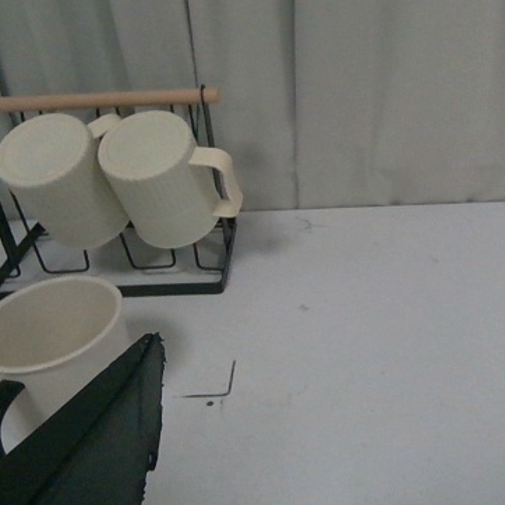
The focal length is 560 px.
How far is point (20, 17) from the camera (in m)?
0.505
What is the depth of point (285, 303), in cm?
51.2
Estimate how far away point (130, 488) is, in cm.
8.5
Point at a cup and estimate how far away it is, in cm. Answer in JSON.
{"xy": [152, 162], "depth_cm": 42.6}
